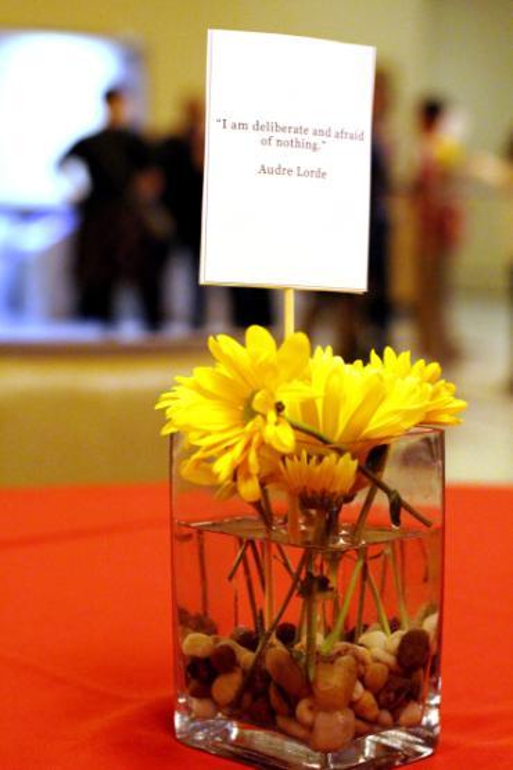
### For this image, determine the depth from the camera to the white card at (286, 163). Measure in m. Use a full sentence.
The camera is separated from the white card at (286, 163) by 0.977 metres.

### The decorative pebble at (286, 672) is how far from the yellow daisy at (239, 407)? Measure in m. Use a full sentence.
The distance of the yellow daisy at (239, 407) from the decorative pebble at (286, 672) is about 0.121 metres.

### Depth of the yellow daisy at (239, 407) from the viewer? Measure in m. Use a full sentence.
The yellow daisy at (239, 407) lies at roughly 0.895 metres from the camera.

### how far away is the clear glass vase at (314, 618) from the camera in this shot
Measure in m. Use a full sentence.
The depth of the clear glass vase at (314, 618) is 0.901 metres.

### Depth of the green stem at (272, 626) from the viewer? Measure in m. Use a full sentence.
The green stem at (272, 626) has a depth from the camera of 0.913 metres.

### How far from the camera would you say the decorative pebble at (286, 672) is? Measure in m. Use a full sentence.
The decorative pebble at (286, 672) appears at a camera distance of 0.899 metres.

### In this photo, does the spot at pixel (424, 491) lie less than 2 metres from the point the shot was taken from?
Yes.

